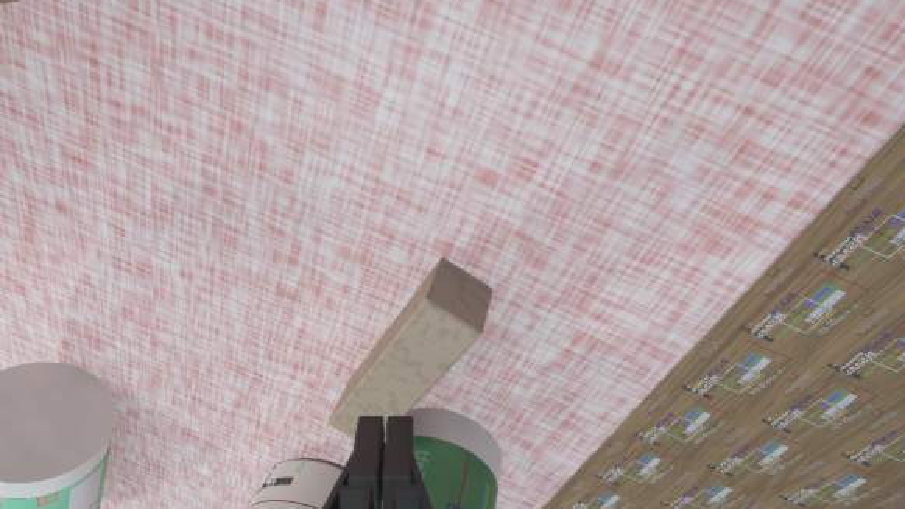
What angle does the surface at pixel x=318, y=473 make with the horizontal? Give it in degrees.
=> 90 degrees.
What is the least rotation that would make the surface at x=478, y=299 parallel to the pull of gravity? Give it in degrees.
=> 0 degrees.
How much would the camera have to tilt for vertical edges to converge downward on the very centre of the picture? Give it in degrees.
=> 33 degrees.
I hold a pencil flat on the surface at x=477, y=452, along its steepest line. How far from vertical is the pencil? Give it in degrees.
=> 1 degree.
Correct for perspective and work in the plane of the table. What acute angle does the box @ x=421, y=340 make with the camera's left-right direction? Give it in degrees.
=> 58 degrees.
